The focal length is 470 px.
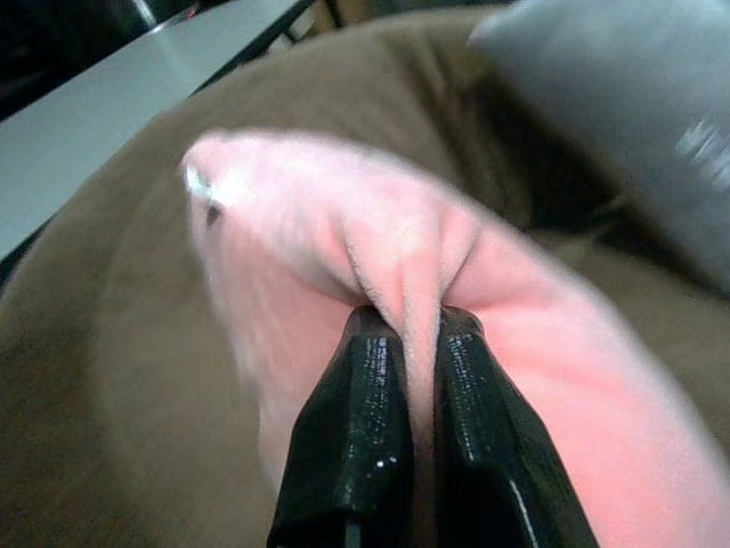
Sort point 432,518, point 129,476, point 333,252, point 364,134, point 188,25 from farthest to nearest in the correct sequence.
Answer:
point 188,25, point 364,134, point 129,476, point 333,252, point 432,518

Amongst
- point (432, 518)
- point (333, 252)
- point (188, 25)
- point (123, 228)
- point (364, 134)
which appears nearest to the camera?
point (432, 518)

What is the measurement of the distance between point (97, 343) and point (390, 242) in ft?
0.936

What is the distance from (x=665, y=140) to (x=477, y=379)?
482 mm

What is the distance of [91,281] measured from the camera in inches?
13.13

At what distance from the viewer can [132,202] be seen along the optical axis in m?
0.385

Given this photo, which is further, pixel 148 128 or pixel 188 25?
pixel 188 25

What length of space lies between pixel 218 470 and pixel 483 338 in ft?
0.808

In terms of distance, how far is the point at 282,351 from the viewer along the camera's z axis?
0.419 feet

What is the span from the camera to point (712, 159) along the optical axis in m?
0.431

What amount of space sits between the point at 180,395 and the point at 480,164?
0.445m

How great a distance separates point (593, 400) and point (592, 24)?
1.586 ft

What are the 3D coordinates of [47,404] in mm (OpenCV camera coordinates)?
(-186, 76, 269)

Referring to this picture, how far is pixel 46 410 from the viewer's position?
267mm

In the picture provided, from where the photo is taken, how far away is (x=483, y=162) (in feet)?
1.920

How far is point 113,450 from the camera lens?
25.6 cm

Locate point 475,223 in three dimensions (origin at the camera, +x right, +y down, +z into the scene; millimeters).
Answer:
(25, -12, 108)

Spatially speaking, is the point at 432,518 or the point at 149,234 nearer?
the point at 432,518

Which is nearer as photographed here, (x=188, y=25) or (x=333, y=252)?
(x=333, y=252)

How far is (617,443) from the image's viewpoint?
0.094 meters

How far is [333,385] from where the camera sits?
69 millimetres

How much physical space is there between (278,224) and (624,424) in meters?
0.093

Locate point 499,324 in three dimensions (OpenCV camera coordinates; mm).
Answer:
(30, 12, 106)
